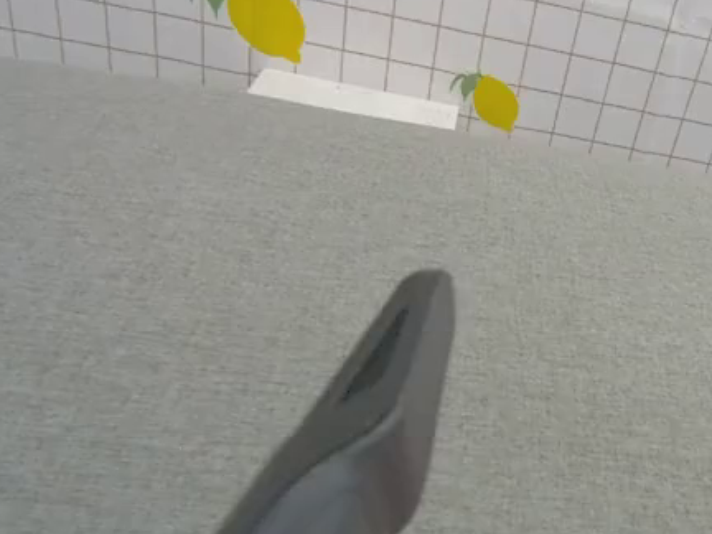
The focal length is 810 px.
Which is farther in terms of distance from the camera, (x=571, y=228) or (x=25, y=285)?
(x=571, y=228)

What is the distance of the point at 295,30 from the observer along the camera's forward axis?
0.92 metres

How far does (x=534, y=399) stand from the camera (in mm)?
257

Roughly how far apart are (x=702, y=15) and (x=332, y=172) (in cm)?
62.6

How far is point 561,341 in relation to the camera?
28.0 centimetres

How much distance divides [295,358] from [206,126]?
166mm

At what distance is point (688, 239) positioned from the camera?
34.5 centimetres

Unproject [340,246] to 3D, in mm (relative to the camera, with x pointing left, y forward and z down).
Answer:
(5, 319, -8)

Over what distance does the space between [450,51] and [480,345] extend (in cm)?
67.6

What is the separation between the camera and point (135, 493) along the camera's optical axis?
0.753 feet

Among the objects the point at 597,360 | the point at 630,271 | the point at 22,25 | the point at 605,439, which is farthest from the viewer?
the point at 22,25

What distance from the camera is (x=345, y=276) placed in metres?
0.30

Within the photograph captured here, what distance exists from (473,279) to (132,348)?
0.381 ft

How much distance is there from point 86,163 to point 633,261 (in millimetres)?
226

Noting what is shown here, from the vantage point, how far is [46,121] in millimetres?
392

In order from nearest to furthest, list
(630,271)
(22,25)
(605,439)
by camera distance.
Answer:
(605,439), (630,271), (22,25)

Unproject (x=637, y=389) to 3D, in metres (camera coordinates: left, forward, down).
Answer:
(-0.093, 0.262, 0.042)

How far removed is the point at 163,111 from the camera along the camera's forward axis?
0.41m

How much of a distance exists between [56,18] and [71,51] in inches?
1.44

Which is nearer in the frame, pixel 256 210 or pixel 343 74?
pixel 256 210

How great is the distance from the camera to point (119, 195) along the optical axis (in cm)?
34.1

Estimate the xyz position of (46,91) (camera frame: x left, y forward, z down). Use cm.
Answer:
(13.9, 41.9, -8.3)

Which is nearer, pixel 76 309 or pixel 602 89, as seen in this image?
pixel 76 309
